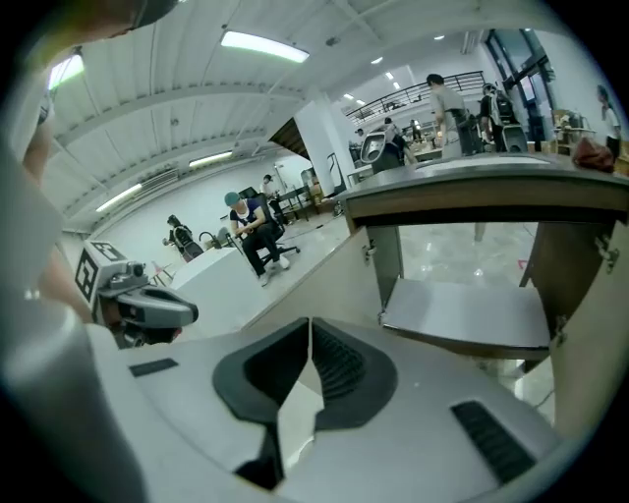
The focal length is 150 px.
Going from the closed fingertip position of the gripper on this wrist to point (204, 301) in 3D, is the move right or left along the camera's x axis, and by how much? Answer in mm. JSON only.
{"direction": "left", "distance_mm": 1034}

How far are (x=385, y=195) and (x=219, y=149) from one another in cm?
480.9

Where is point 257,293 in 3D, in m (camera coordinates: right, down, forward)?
(-0.632, 0.530, 1.510)

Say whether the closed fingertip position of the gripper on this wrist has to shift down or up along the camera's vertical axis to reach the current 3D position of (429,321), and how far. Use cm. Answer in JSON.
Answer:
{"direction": "down", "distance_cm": 25.2}

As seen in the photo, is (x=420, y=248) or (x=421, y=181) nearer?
(x=421, y=181)

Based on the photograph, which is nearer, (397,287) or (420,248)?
(397,287)

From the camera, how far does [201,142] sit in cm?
273.9

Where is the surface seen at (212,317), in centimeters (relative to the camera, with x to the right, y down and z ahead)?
(-100.6, 71.5, 118.9)

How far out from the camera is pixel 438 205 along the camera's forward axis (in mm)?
248

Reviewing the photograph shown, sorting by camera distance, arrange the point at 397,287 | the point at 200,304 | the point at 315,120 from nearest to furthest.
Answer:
the point at 397,287 → the point at 200,304 → the point at 315,120

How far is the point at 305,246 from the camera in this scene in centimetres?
233.9

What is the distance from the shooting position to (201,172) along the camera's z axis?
3735mm

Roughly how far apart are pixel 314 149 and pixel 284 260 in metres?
3.005

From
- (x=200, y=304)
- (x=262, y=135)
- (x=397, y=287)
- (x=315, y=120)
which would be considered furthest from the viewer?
(x=262, y=135)

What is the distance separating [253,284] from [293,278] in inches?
17.33

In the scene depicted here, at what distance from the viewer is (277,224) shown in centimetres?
196.9

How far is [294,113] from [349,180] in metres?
2.348

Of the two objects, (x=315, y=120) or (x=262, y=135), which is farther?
(x=262, y=135)

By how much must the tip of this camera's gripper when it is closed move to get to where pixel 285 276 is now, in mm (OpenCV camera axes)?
(-356, 326, 1602)

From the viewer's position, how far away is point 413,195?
0.272 m

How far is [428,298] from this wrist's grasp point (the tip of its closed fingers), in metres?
0.704

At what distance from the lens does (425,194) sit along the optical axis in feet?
0.834

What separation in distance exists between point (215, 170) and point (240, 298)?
459.3cm

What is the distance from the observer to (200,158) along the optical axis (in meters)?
3.023

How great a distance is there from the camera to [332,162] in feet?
10.929

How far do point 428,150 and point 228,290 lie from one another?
127.17 inches

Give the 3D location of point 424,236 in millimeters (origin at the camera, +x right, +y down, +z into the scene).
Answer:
(1092, -83, 1314)
